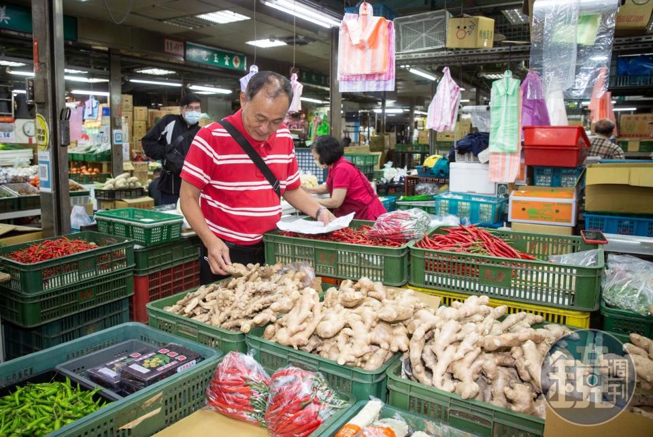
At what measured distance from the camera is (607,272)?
2.66 m

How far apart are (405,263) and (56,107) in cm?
363

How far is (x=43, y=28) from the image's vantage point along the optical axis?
432cm

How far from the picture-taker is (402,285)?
2711 mm

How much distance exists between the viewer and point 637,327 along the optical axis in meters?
2.23

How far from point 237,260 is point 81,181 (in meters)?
8.33

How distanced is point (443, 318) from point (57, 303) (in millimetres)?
2734

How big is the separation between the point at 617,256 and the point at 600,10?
3131mm

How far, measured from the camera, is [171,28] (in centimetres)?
1095

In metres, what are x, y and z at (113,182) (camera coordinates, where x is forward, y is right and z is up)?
(8.06, -3.64, 0.62)

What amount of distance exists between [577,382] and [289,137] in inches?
97.3

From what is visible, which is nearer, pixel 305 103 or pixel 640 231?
pixel 640 231

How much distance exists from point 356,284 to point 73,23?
9.98 metres

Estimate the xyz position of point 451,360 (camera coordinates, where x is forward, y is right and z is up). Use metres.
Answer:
(1.80, 0.48, -0.54)

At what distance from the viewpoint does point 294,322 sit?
2055 millimetres

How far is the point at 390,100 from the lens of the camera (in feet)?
75.1

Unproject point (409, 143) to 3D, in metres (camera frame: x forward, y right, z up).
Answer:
(17.86, 3.15, 2.82)

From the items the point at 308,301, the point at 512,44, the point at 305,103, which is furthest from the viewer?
the point at 305,103

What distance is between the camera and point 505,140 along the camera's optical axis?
5.39 m

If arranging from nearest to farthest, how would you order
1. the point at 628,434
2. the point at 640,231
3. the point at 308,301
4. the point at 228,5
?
1. the point at 628,434
2. the point at 308,301
3. the point at 640,231
4. the point at 228,5

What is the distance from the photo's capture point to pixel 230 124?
2.97 meters

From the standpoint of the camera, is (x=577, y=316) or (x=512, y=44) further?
(x=512, y=44)

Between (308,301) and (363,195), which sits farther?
(363,195)
